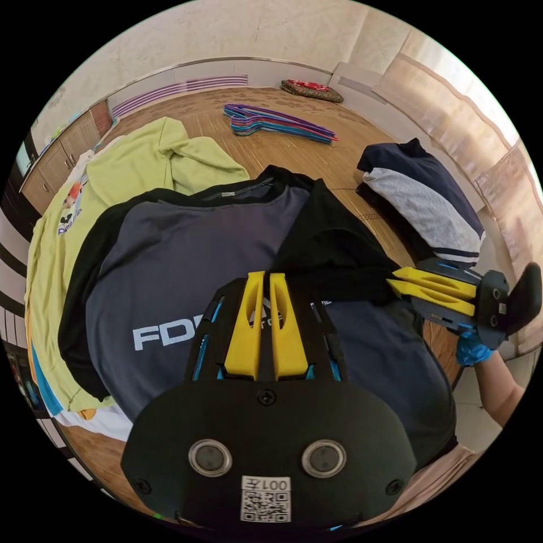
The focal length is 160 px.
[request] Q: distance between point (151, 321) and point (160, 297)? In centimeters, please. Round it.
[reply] 3
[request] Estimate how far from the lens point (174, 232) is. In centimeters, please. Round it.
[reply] 18
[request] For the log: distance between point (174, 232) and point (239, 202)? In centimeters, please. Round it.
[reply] 11
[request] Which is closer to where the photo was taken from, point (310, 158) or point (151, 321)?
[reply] point (151, 321)
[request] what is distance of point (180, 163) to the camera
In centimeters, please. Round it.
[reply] 23
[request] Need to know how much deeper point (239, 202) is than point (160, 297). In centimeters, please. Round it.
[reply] 8
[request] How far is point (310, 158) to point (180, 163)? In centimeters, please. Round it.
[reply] 32
